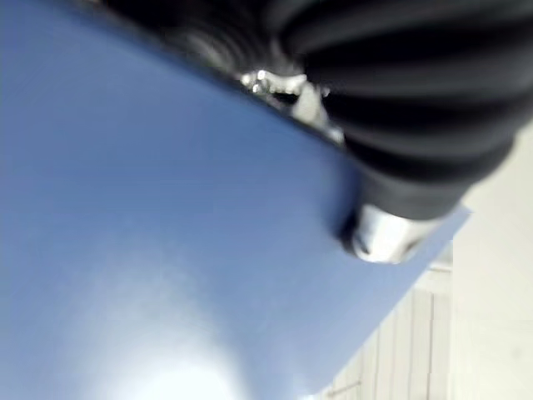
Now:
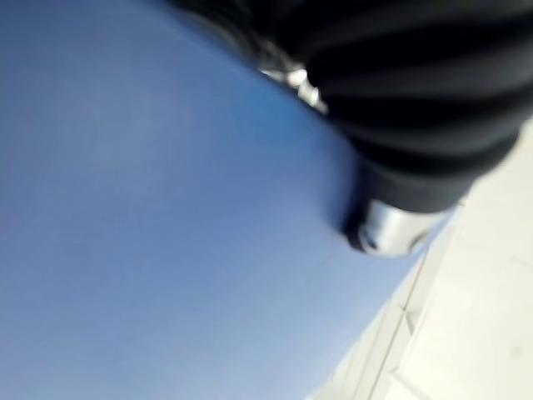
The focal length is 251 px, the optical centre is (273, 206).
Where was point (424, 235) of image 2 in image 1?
on the gripper
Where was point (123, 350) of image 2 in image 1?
out of view
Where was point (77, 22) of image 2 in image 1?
out of view
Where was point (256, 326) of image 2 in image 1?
out of view
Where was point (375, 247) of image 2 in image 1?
on the gripper
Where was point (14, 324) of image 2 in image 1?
out of view
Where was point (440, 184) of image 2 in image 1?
on the gripper
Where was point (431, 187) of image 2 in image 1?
on the gripper
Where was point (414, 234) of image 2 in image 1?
on the gripper
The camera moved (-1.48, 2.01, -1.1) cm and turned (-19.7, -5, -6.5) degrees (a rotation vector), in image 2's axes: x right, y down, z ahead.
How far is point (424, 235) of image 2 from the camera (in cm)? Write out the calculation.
In image 1: it moves with the camera, so can't triangulate
Depth ≈ 6.2 cm
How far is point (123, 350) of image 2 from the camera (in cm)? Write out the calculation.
In image 1: out of view, so can't triangulate
Depth ≈ 6.5 cm
